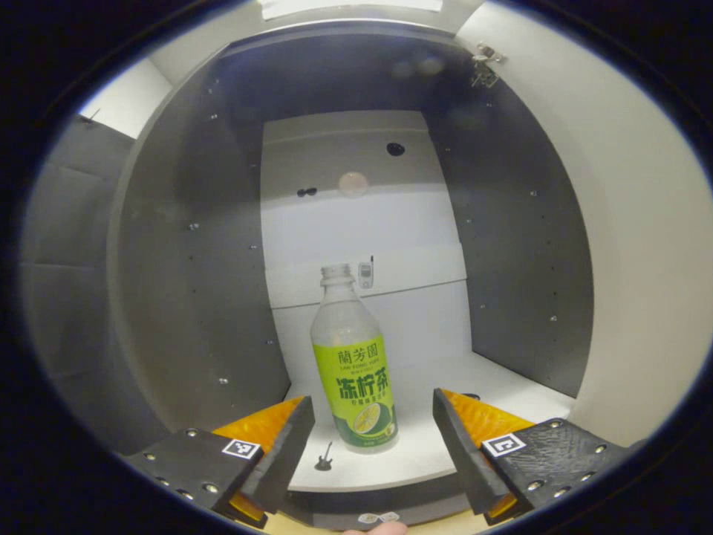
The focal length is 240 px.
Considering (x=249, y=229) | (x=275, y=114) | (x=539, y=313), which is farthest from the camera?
(x=275, y=114)

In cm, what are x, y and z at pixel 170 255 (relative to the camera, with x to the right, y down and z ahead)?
(-16.6, -1.2, 16.4)

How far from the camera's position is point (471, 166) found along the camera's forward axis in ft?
1.164

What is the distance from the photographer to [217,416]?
159 millimetres

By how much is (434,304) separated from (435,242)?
141 millimetres

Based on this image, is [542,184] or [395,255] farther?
[395,255]

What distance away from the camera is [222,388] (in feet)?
0.625

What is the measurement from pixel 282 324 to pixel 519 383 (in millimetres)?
437

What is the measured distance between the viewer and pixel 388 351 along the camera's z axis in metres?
0.439

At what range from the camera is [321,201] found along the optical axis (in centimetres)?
45.7

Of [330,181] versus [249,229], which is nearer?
[249,229]

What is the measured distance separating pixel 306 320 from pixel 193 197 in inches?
12.50

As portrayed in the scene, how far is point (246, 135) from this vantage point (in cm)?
35.6

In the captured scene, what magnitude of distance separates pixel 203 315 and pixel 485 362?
46.6cm

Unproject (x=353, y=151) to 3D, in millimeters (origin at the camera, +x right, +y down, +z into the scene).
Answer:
(-8, -292, 469)

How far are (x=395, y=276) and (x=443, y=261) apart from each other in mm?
106

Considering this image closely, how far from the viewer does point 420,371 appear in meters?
0.409

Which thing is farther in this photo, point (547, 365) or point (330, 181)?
point (330, 181)

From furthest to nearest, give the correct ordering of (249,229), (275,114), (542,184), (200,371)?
1. (275,114)
2. (249,229)
3. (542,184)
4. (200,371)

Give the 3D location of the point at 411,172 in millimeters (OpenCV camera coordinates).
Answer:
(118, -235, 470)

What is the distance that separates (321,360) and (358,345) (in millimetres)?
39

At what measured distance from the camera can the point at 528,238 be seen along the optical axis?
257 millimetres

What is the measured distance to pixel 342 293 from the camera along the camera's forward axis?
21.8 cm
